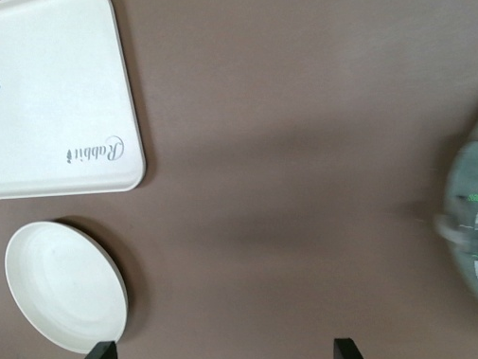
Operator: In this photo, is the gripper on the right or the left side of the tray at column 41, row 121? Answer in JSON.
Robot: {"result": "right"}
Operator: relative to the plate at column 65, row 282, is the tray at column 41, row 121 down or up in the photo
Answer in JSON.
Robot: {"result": "up"}
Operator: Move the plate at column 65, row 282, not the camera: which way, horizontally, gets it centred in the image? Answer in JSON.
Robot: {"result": "right"}
